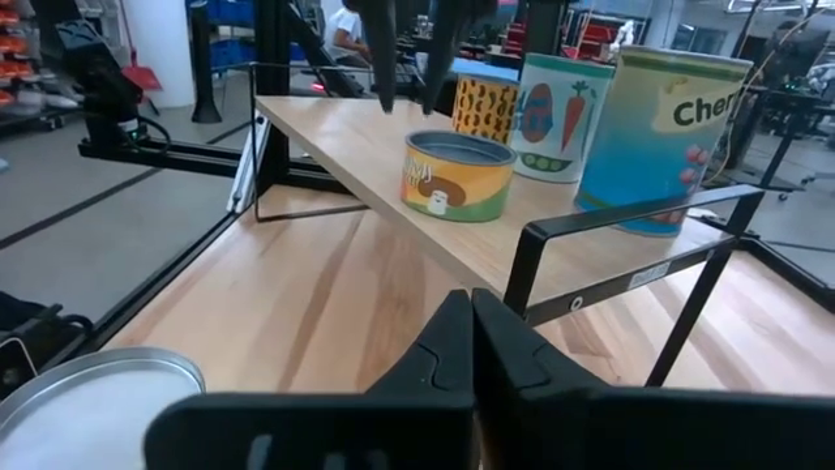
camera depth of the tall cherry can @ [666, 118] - 22 centimeters
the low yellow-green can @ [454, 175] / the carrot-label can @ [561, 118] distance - 13 centimeters
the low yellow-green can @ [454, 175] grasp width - 6 centimeters
